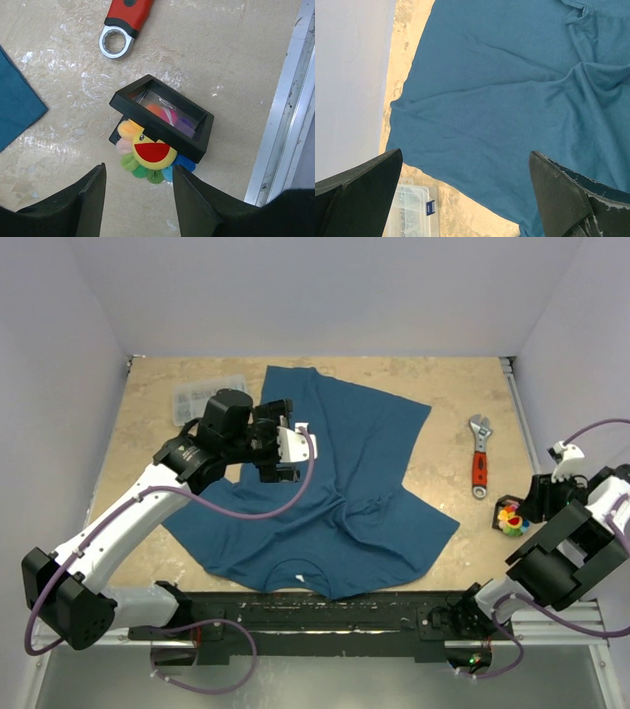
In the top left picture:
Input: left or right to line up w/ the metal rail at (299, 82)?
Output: right
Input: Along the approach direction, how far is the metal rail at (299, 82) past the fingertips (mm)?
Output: 87
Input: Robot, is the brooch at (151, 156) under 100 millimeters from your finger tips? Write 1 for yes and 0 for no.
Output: 1
